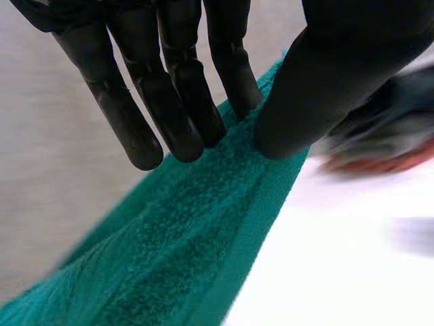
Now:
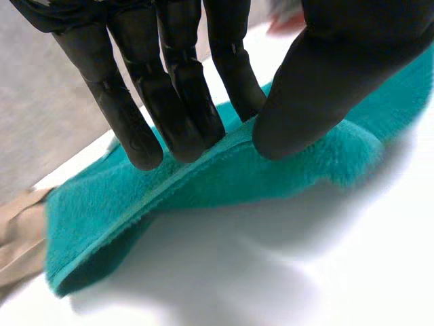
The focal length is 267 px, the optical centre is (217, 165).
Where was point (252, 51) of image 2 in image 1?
[311, 189]
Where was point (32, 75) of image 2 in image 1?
[86, 195]
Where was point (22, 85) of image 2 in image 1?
[74, 204]
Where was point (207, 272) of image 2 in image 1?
out of view
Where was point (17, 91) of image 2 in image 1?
[68, 210]
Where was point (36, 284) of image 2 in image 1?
out of view
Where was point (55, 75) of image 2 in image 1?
[107, 195]
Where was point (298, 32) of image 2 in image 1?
[364, 176]
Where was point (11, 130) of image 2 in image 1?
[49, 249]
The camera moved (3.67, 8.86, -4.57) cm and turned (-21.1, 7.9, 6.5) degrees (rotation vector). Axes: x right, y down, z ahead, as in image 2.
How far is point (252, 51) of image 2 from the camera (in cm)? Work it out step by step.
Same point in image 1: (311, 189)
Lens distortion: small
Corrected for the turn = (311, 189) rotated by (21.1, -7.9, -6.5) degrees = (270, 81)
Shift in y = 81 − 51 = 30 px
Pixels from centre = 81 − 165 = -84 px
Depth = (focal length × move down − pixels from centre × move ahead) / shift = (267 × 8.86 − (-84) × (-4.57)) / 30 = (2365.62 − 383.88) / 30 = 1981.74 / 30 = 66.1 cm
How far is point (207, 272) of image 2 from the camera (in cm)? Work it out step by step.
Same point in image 1: out of view, so can't triangulate
Depth ≈ 19.6 cm
